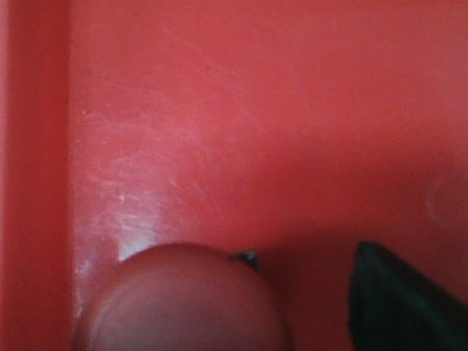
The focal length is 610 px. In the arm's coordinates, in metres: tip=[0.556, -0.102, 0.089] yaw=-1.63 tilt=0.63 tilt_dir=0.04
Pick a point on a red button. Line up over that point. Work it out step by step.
Red button: pixel (183, 339)
Going straight down, the gripper lands at: (184, 294)
Error right in the image ≈ 0.001 m
Error up in the image ≈ -0.007 m
Image right, in the arm's axes = (cos(yaw), sin(yaw)) = (cos(-1.63), sin(-1.63)) = (-0.059, -0.998)
Image up, in the arm's axes = (-sin(yaw), cos(yaw)) = (0.998, -0.059)
Move = error right · image right + error up · image up = 0.001 · (-0.059, -0.998) + (-0.007) · (0.998, -0.059) = (-0.007, -0.001) m
Target = tip + move = (0.556, -0.102) + (-0.007, -0.001) = (0.549, -0.103) m
Distance to move = √((-0.007)² + (-0.001)²) = 0.007 m
Lined up already (within 0.02 m)? 0.007 < 0.02, so yes
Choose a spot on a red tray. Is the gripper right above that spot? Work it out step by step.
Red tray: pixel (295, 68)
Going straight down, the gripper lands at: (184, 294)
Error right in the image ≈ 0.032 m
Error up in the image ≈ 0.067 m
Image right, in the arm's axes = (cos(yaw), sin(yaw)) = (cos(-1.63), sin(-1.63)) = (-0.059, -0.998)
Image up, in the arm's axes = (-sin(yaw), cos(yaw)) = (0.998, -0.059)
Move = error right · image right + error up · image up = 0.032 · (-0.059, -0.998) + 0.067 · (0.998, -0.059) = (0.065, -0.036) m
Target = tip + move = (0.556, -0.102) + (0.065, -0.036) = (0.621, -0.138) m
Distance to move = √(0.065² + (-0.036)²) = 0.074 m
Lined up (within 0.02 m)? 0.074 ≥ 0.02, so no
